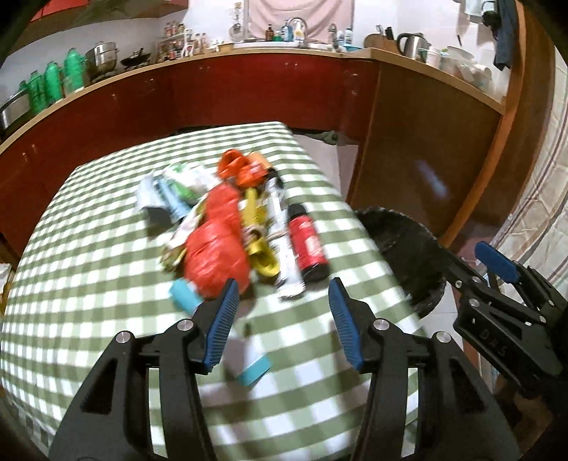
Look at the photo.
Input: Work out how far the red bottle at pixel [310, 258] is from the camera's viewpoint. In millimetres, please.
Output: 153 mm
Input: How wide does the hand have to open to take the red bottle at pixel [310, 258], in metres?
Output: 0.02 m
